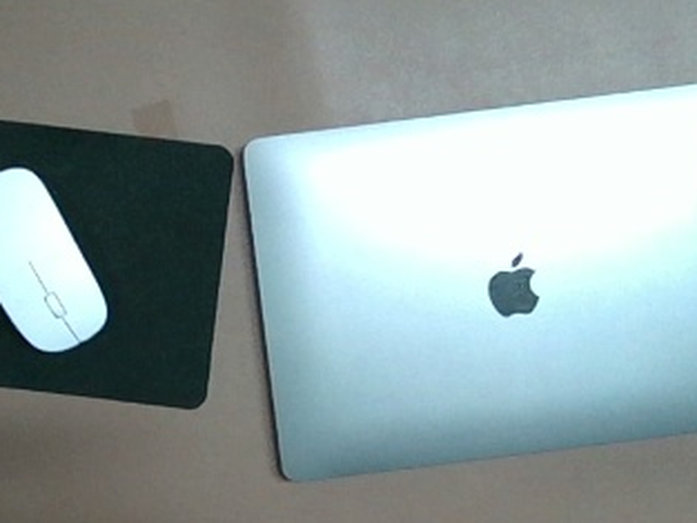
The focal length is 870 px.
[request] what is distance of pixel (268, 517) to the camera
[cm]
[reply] 53.2cm
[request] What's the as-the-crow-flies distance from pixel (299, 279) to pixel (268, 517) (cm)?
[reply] 15.2cm
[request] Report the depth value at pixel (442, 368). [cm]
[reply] 54.0cm
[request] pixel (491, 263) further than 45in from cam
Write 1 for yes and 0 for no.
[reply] 0
